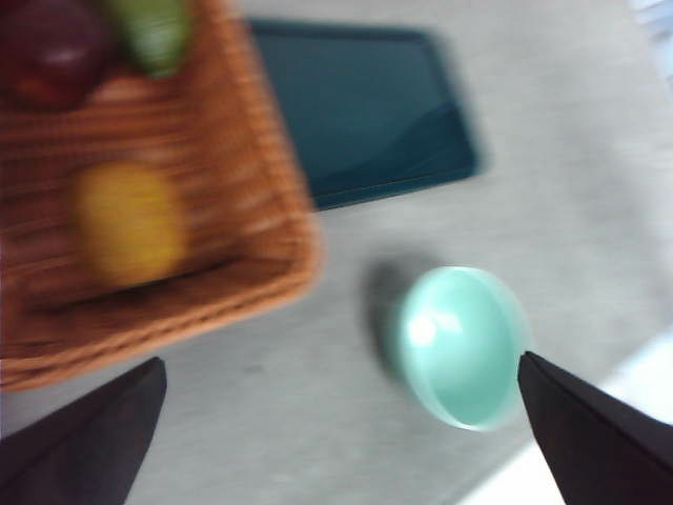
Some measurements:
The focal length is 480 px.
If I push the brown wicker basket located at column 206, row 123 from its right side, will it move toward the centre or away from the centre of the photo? away from the centre
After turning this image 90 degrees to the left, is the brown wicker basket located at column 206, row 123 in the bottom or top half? bottom
